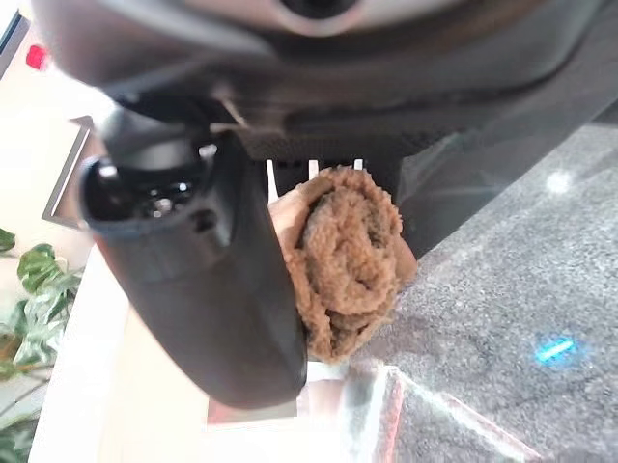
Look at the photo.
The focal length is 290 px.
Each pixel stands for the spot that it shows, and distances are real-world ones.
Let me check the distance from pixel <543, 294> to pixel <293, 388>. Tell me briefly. Best guess: 0.453 meters.
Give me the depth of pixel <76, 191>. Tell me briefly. The depth is 0.056 meters.
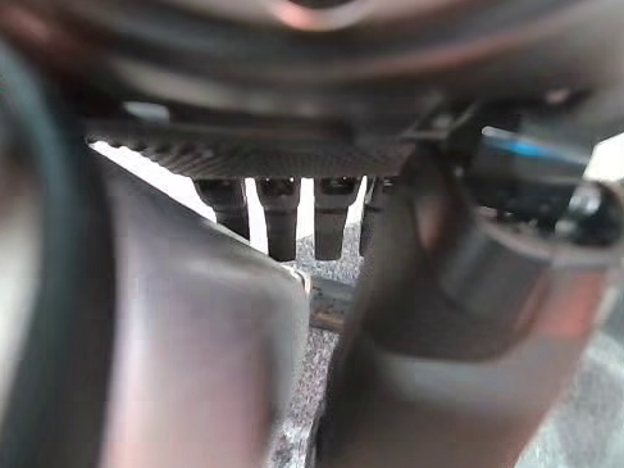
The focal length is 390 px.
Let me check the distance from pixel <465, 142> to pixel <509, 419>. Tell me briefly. Best guess: 0.046 meters.
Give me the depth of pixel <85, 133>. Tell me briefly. The depth is 0.064 meters.
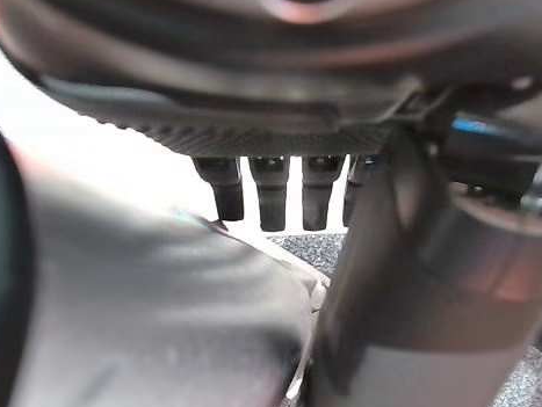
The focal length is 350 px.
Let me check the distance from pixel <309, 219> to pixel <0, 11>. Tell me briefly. Best guess: 0.123 meters.
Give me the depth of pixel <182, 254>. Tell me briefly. The depth is 0.071 meters.
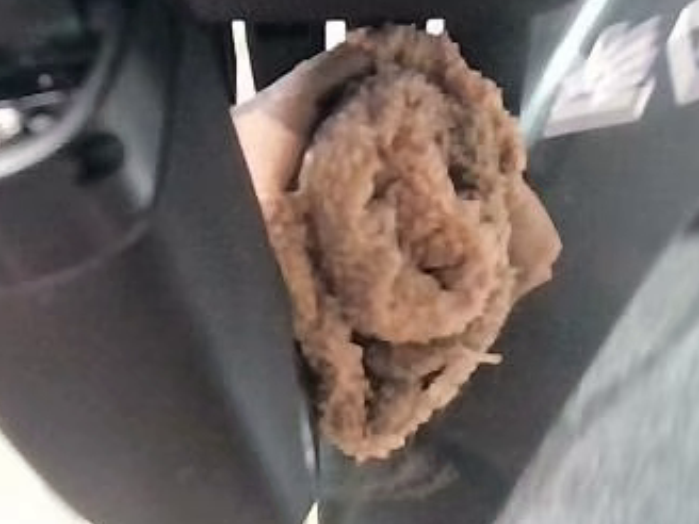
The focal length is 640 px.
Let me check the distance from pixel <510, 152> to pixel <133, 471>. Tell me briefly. Best guess: 0.064 meters.
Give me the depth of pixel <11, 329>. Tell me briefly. The depth is 0.065 meters.
